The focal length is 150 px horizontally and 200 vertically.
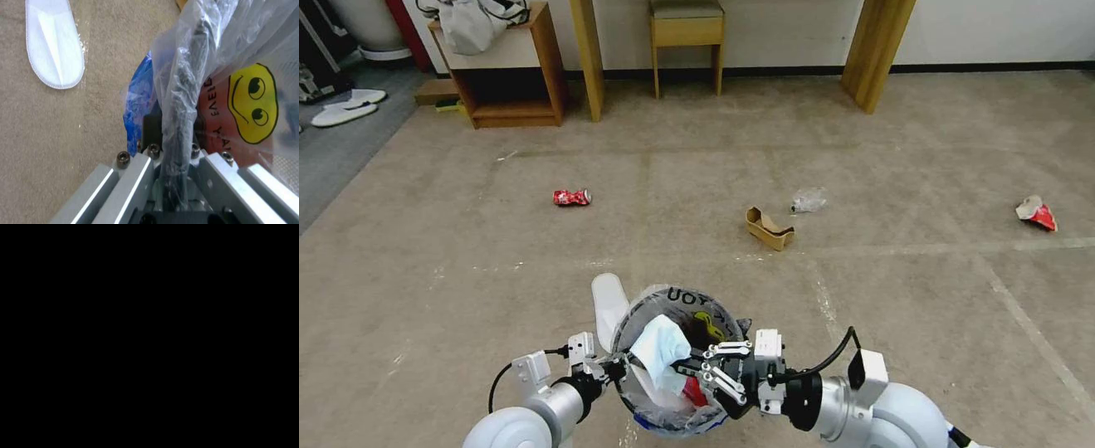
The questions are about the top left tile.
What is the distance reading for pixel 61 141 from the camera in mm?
312

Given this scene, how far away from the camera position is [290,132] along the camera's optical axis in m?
0.173

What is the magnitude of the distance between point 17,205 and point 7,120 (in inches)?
4.47

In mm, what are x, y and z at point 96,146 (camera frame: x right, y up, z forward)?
(-119, -62, 349)

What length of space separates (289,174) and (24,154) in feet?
1.315

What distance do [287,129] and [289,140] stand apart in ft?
0.034

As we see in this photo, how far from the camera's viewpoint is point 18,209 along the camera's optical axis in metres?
0.254

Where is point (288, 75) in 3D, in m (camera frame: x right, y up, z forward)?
(0.144, 0.028, 0.156)

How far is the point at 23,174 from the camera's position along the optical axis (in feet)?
0.878

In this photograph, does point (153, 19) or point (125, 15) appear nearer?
point (125, 15)

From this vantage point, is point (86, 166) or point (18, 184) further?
point (86, 166)

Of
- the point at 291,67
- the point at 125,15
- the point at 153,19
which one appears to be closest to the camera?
the point at 291,67

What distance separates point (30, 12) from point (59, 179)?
276mm

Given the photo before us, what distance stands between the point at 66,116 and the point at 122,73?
17.3 cm

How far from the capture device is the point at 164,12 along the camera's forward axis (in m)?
0.624

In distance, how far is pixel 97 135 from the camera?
0.356 meters

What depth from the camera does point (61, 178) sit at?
29.7cm

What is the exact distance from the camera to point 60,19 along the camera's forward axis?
0.363m

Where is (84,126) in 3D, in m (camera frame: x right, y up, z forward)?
(-0.145, -0.026, 0.344)

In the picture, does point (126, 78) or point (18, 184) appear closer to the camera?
point (18, 184)

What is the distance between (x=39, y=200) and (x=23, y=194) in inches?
1.01

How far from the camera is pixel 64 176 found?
11.84 inches

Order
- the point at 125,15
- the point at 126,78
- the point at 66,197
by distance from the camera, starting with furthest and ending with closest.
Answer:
the point at 125,15
the point at 126,78
the point at 66,197
